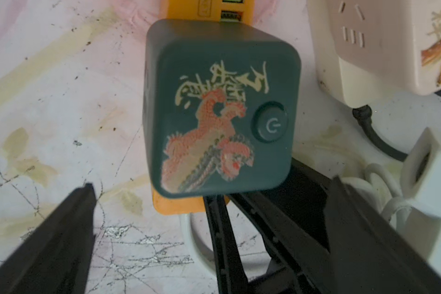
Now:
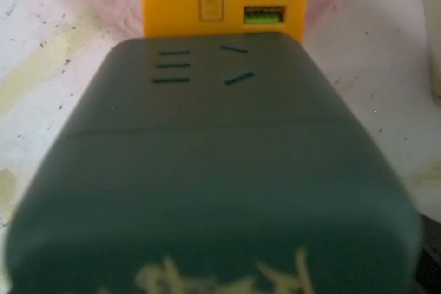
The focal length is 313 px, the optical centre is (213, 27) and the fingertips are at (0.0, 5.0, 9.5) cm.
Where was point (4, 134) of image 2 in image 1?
[28, 97]
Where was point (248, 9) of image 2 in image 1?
[223, 11]
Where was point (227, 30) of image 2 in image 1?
[212, 20]
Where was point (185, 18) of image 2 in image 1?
[190, 13]
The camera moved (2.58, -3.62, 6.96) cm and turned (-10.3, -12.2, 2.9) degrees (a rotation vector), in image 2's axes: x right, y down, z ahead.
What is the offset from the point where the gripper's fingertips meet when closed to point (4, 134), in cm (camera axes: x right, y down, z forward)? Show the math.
Match in image 1: (28, 97)
Lens distortion: small
Without the rotation = (28, 97) rotated by (10.3, 12.2, -2.9) degrees = (114, 42)
Parallax in x = 114 - 4 = 110 px
Pixels from centre = 114 - 213 = -99 px
Depth = (focal length * move right - pixels from centre * move ahead) / parallax = (313 * 2.58 - (-99) * 6.96) / 110 = (807.54 - (-689.04)) / 110 = 1496.58 / 110 = 13.6 cm
Right of the camera ~ -9.1 cm
Down from the camera ~ 4.3 cm
Offset = (right, down, depth) - fingertips = (-9.1, 4.3, 13.6) - (0.0, 5.0, 9.5) = (-9.1, -0.7, 4.1) cm
Is that point where the fingertips would close? no
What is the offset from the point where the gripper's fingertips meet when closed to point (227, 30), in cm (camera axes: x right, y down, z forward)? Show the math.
Match in image 1: (212, 20)
Lens distortion: small
Without the rotation = (212, 20) rotated by (10.3, 12.2, -2.9) degrees = (279, -40)
Parallax in y = -40 - 30 = -70 px
Pixels from centre = -40 - 27 = -67 px
Depth = (focal length * move down - pixels from centre * move ahead) / parallax = (313 * (-3.62) - (-67) * 6.96) / (-70) = (-1133.06 - (-466.32)) / (-70) = -666.74 / (-70) = 9.5 cm
Right of the camera = (x - centre x) * depth / focal length = (227 - 213) * 9.5 / 313 = 0.4 cm
Down from the camera = (y - centre y) * depth / focal length = (30 - 27) * 9.5 / 313 = 0.1 cm
Offset = (right, down, depth) - fingertips = (0.4, 0.1, 9.5) - (0.0, 5.0, 9.5) = (0.4, -4.9, 0.0) cm
Is that point where the fingertips would close? no
